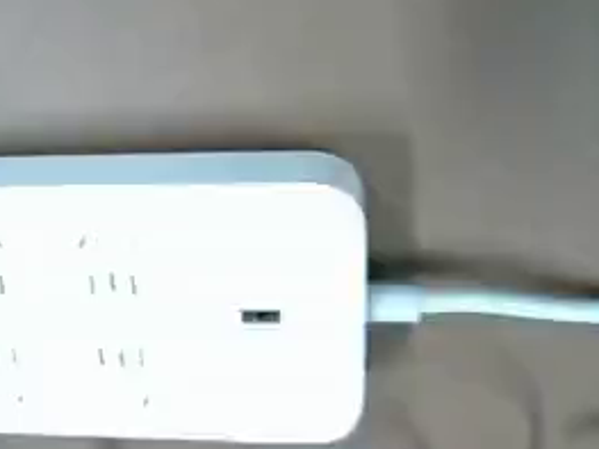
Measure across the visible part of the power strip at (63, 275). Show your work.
True size ≈ 9.0 cm
Endpoints: (63, 158), (63, 434)
Apparent size = 434 - 158 = 276 px
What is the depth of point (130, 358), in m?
0.270
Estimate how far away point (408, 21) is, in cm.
24.3
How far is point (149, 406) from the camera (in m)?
0.278
